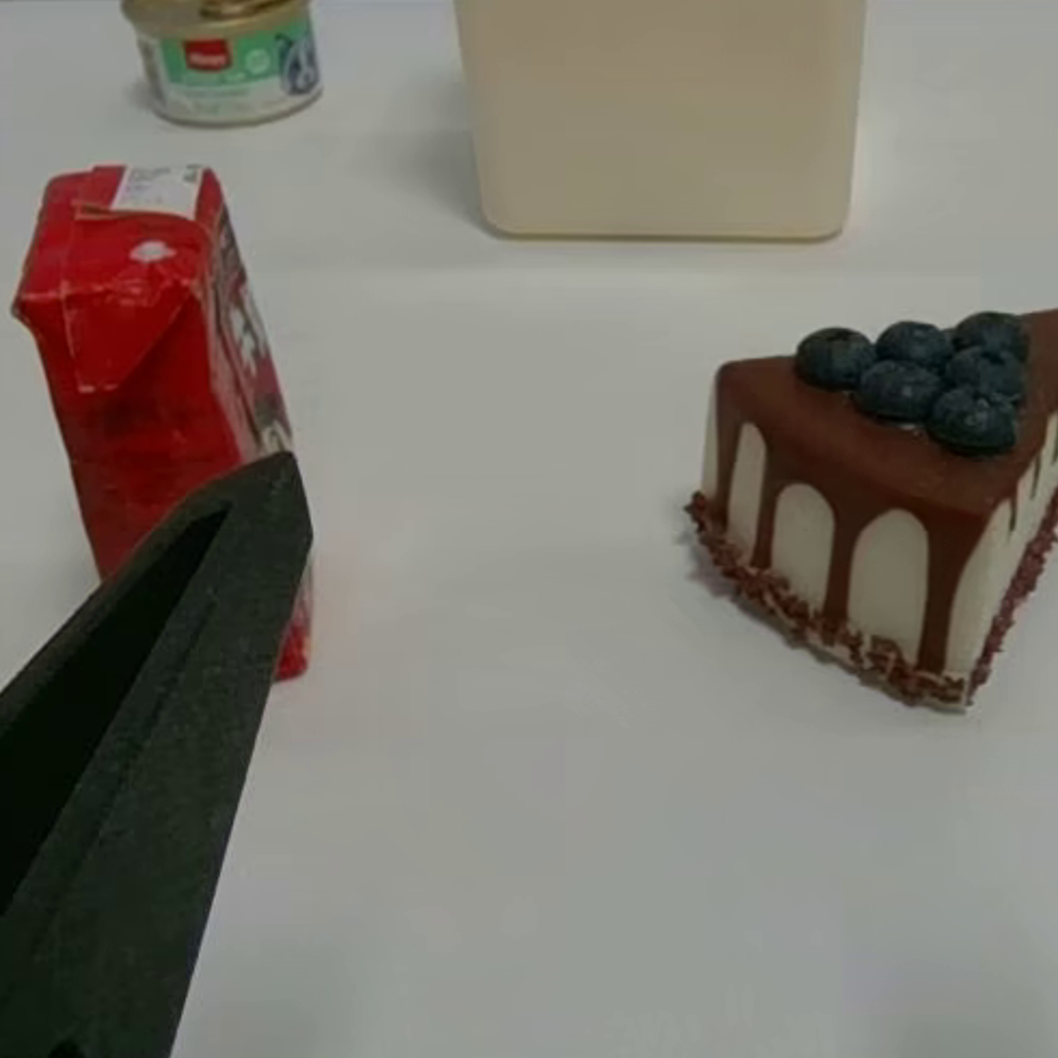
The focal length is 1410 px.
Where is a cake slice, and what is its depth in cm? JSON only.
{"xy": [912, 495], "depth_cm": 24.6}
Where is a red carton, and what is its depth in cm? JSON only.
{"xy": [152, 357], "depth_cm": 22.6}
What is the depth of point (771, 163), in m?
0.402
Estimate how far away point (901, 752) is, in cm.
26.2
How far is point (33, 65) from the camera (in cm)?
54.6
